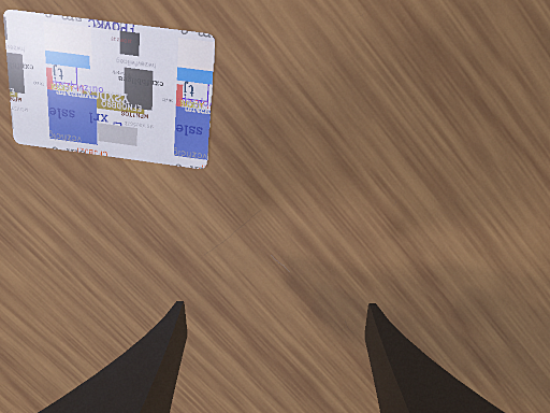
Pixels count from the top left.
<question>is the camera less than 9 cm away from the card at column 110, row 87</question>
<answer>no</answer>
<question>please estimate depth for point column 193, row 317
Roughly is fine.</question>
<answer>21 cm</answer>
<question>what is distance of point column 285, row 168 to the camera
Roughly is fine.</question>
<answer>18 cm</answer>
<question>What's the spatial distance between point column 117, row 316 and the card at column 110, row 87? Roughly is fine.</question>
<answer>11 cm</answer>
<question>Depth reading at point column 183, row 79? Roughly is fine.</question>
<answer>17 cm</answer>
